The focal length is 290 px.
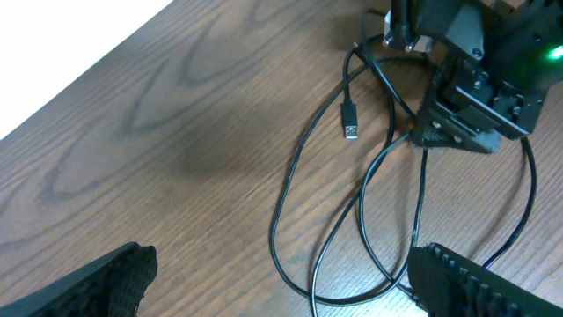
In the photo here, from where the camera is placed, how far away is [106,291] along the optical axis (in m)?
0.072

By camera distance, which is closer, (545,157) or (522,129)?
(522,129)

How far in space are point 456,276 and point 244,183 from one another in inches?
9.93

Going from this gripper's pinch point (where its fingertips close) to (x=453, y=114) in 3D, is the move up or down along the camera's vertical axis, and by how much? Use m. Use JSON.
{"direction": "up", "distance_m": 0.068}

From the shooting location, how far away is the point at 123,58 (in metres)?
0.359

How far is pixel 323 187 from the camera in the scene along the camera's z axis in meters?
0.305

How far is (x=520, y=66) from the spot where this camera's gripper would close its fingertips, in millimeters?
198

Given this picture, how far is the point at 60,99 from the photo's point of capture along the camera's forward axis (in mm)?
351

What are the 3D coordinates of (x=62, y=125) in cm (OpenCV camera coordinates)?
(-26.8, -4.0, 34.2)

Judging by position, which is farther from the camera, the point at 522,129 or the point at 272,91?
the point at 272,91

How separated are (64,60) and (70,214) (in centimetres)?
17.9

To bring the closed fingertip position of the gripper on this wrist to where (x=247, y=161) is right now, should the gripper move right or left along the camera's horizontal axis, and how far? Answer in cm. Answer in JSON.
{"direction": "left", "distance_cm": 3.9}

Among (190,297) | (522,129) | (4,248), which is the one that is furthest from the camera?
(4,248)

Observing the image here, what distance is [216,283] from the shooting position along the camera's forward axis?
0.944 ft

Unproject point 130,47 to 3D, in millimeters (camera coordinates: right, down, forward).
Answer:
(-196, -143, 363)

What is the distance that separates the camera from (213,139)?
1.067 feet

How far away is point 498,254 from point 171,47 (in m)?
0.430

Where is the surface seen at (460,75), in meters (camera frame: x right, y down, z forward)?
(0.127, -0.060, 0.203)

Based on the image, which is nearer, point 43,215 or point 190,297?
point 190,297

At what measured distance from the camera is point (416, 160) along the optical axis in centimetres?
30.6

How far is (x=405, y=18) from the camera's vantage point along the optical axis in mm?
218

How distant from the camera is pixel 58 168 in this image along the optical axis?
32.8cm

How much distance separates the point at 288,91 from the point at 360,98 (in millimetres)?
83

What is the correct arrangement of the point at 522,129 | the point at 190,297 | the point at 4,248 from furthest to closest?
the point at 4,248
the point at 190,297
the point at 522,129

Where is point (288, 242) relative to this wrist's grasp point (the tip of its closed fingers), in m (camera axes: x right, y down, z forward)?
(0.007, 0.052, 0.198)

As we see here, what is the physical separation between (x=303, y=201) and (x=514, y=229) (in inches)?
8.39

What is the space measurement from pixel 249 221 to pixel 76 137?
23.2 cm
